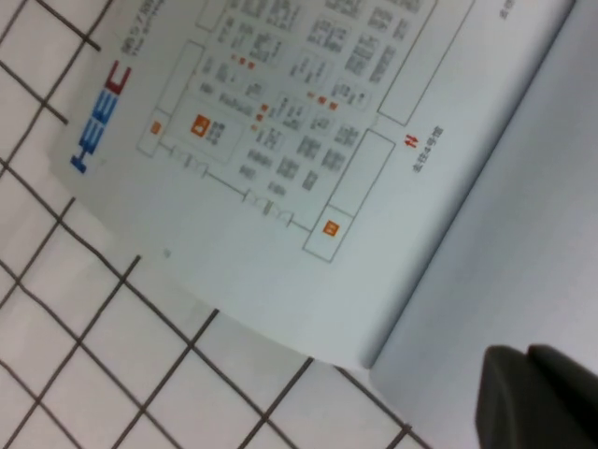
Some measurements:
Question: The spot at column 400, row 157 and the spot at column 333, row 366: which is further from the camera? Use a full sentence.
Answer: In this photo, of the spot at column 400, row 157 and the spot at column 333, row 366, the more distant one is the spot at column 333, row 366.

Question: The spot at column 38, row 208 and the spot at column 249, row 201: which is further from the camera? Use a full sentence.
Answer: In this photo, of the spot at column 38, row 208 and the spot at column 249, row 201, the more distant one is the spot at column 38, row 208.

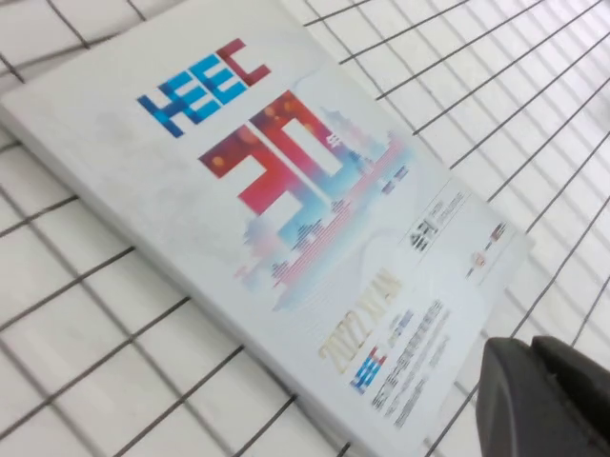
Question: The spot at column 139, row 125 and the spot at column 468, row 212: which is further from the camera? Use a full sentence.
Answer: In this photo, of the spot at column 139, row 125 and the spot at column 468, row 212, the more distant one is the spot at column 468, row 212.

Question: The spot at column 502, row 68 and the spot at column 384, row 195: which is further from the camera? Use a full sentence.
Answer: In this photo, of the spot at column 502, row 68 and the spot at column 384, row 195, the more distant one is the spot at column 502, row 68.

